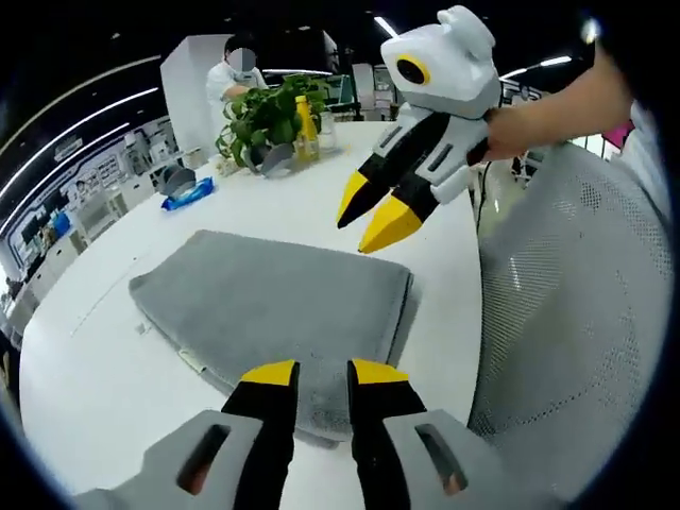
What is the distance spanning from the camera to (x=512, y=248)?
0.200 m

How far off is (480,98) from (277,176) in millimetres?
546

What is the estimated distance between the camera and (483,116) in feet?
0.354

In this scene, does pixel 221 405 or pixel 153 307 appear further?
pixel 153 307

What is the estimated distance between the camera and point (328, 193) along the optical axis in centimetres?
43.4

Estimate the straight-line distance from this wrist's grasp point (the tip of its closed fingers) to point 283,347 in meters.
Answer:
0.069

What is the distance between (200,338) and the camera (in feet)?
0.624

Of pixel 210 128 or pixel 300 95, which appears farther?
pixel 210 128

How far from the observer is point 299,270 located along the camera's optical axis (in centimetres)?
24.4

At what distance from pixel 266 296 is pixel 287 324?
0.144 ft

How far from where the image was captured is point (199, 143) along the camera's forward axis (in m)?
2.530

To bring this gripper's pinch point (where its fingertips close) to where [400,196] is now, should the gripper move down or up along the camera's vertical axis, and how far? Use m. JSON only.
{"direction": "up", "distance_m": 0.095}

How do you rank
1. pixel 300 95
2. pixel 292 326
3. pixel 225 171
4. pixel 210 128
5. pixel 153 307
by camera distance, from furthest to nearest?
1. pixel 210 128
2. pixel 225 171
3. pixel 300 95
4. pixel 153 307
5. pixel 292 326

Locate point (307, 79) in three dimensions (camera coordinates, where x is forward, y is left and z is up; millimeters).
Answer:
(546, 79, 570)

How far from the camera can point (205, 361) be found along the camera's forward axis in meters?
0.173

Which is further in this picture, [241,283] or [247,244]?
[247,244]

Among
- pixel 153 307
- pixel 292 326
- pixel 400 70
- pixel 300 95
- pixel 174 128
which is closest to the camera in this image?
pixel 400 70

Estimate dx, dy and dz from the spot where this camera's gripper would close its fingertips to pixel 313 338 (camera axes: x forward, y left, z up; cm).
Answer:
(5.6, 1.3, -1.6)

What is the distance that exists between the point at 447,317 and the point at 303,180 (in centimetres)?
44.5

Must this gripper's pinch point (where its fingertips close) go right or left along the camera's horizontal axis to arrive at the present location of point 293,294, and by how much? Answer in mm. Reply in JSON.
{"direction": "left", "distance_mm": 36}

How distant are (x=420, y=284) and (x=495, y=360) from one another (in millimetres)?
116

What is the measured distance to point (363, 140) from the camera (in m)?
0.831

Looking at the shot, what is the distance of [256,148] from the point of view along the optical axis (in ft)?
1.972

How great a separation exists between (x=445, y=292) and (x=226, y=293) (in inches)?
9.41

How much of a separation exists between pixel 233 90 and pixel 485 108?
1527 millimetres

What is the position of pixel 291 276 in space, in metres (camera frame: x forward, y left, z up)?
(0.238, 0.044, -0.019)

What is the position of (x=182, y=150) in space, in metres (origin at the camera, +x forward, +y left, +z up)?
(2.790, 2.474, 1.784)
